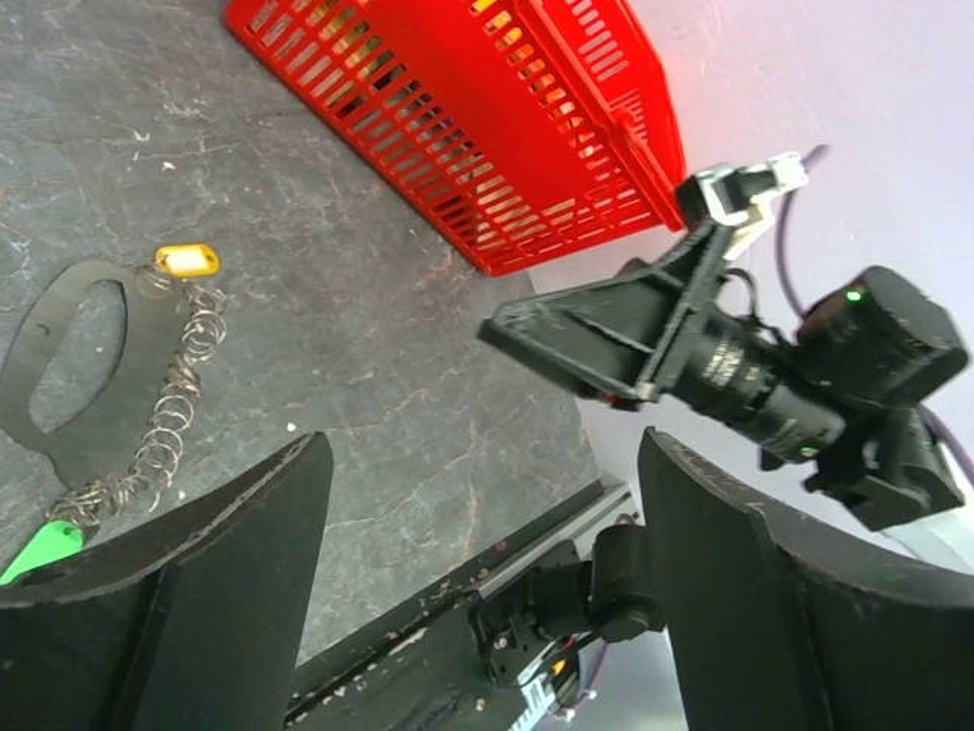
Q: which way to nudge the arm for the yellow tag @ <184, 259>, left or right
A: Left.
Q: How big is the gap between the gripper tips and the green tag @ <54, 533>? Use cm.
A: 28.6 centimeters.
Q: How far in front of the end effector tip, along its axis, is the yellow tag @ <184, 259>? Use cm.
A: 25.6 centimeters.
